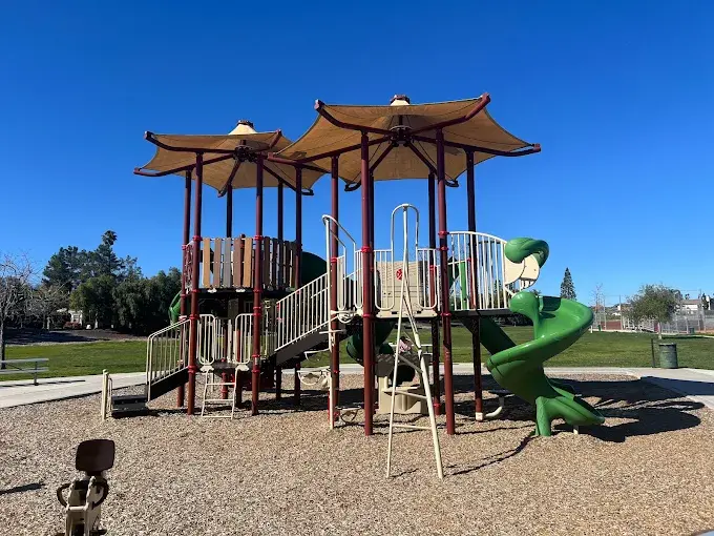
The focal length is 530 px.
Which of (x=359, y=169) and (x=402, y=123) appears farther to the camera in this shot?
(x=359, y=169)

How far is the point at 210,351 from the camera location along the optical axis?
41.5 feet

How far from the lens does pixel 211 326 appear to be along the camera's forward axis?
491 inches

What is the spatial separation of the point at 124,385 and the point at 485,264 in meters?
13.9

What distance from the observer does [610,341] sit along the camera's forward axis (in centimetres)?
4481

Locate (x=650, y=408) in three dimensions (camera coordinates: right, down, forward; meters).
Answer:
(6.46, 3.09, 11.70)

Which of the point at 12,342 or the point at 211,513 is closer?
the point at 211,513

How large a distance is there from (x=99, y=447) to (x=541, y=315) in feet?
24.8

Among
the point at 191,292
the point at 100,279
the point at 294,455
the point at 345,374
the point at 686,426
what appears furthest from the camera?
the point at 100,279

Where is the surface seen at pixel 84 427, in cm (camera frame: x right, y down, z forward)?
(-561, 327, 1093)

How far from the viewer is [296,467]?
24.7 feet

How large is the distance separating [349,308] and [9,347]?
4230 cm

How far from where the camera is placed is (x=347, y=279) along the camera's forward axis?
430 inches

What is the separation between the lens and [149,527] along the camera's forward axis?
5285mm

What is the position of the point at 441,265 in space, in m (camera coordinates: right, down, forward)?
(1.61, -0.05, 10.13)

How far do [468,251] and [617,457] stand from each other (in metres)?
4.54

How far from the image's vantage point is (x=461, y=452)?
8117 millimetres

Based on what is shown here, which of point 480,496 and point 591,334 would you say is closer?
point 480,496

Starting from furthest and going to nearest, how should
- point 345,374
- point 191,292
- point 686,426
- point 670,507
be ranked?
point 345,374
point 191,292
point 686,426
point 670,507

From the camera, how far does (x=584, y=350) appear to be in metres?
34.4

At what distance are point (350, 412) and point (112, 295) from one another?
61316mm

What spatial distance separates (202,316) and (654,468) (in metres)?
9.48

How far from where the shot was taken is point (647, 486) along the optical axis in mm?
6332
